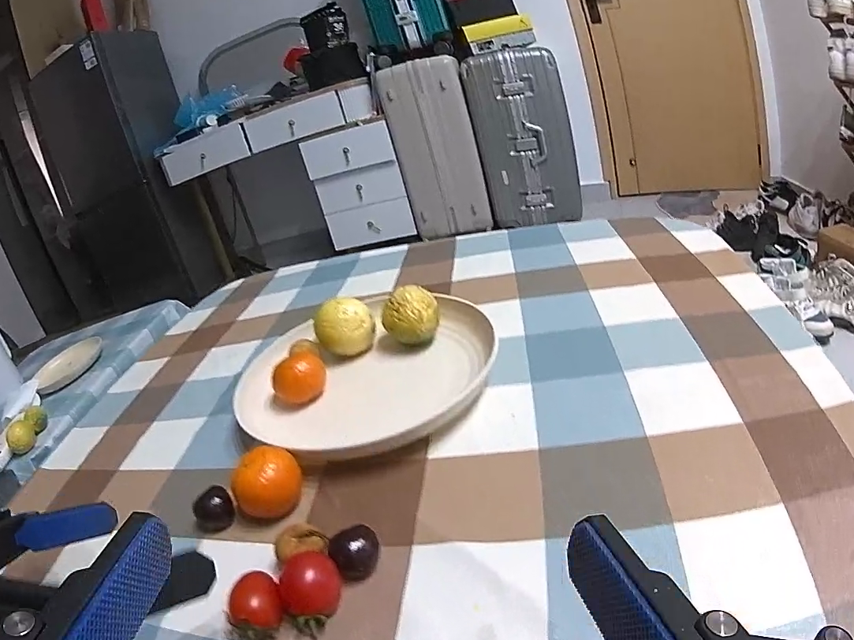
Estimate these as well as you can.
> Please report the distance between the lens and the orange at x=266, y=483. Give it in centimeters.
about 26.0 centimeters
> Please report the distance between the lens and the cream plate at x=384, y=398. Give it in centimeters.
about 34.3 centimeters
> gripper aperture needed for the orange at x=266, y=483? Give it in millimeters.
about 41 millimeters
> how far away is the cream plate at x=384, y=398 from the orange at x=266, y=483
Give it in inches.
about 4.6 inches
